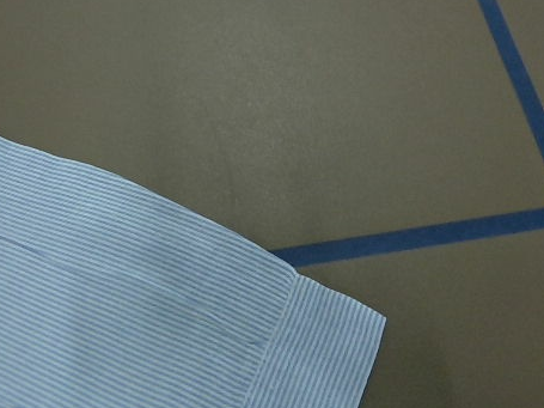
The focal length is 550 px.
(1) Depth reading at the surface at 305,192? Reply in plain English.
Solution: Somewhere near 27.6 centimeters.
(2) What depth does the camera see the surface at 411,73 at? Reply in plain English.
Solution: Maybe 29.8 centimeters.
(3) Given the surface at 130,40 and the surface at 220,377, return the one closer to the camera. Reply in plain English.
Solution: Closer: the surface at 220,377
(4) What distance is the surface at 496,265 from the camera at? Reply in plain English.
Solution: It's about 25.8 centimeters away.
